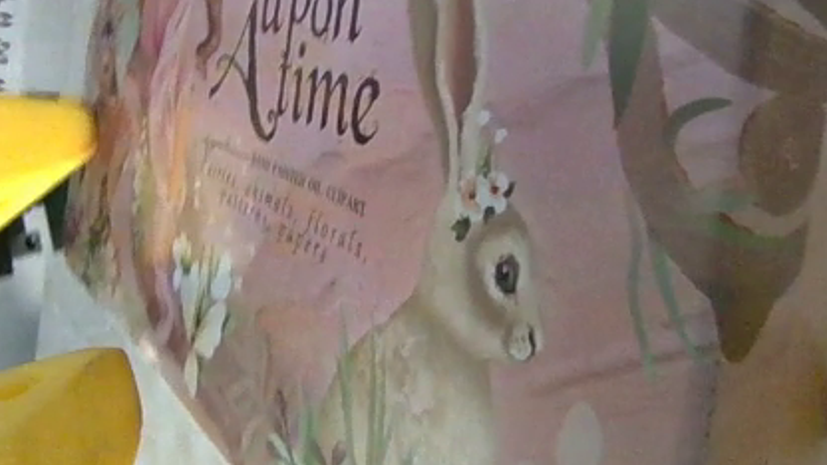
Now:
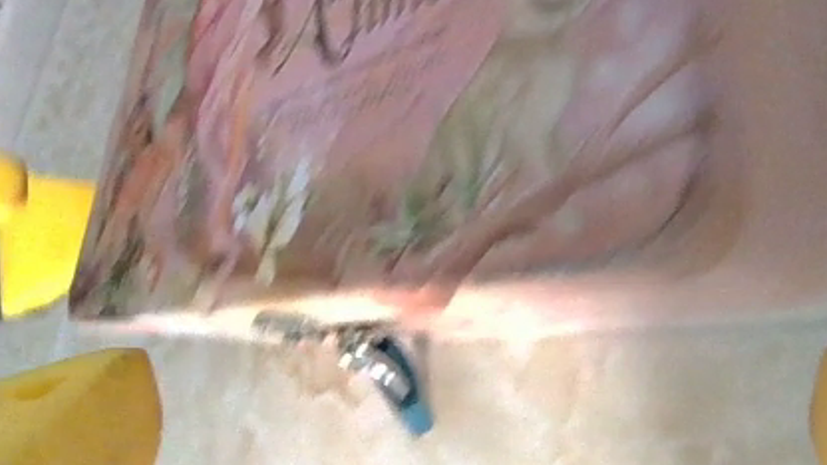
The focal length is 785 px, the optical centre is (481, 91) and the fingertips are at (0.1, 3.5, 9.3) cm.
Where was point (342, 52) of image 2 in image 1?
[268, 128]
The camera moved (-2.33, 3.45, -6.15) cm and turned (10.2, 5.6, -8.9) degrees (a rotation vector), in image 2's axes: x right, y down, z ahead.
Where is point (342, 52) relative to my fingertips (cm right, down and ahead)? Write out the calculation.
Match in image 1: (268, 128)
Lens distortion: small
Corrected for the turn = (268, 128) rotated by (-10.2, -5.6, 8.9) degrees = (163, 232)
Parallax in y = 232 - 52 = 180 px
Pixels from centre = 232 - 91 = 141 px
Depth = (focal length * move down - pixels from centre * move ahead) / parallax = (785 * 3.45 - 141 * (-6.15)) / 180 = (2708.25 - (-867.15)) / 180 = 3575.4 / 180 = 19.9 cm
Right of the camera = (x - centre x) * depth / focal length = (342 - 481) * 19.9 / 785 = -3.5 cm
Down from the camera = (y - centre y) * depth / focal length = (52 - 91) * 19.9 / 785 = -1.0 cm
Offset = (right, down, depth) - fingertips = (-3.5, -1.0, 19.9) - (0.1, 3.5, 9.3) = (-3.6, -4.5, 10.6) cm
Between the fingers? no
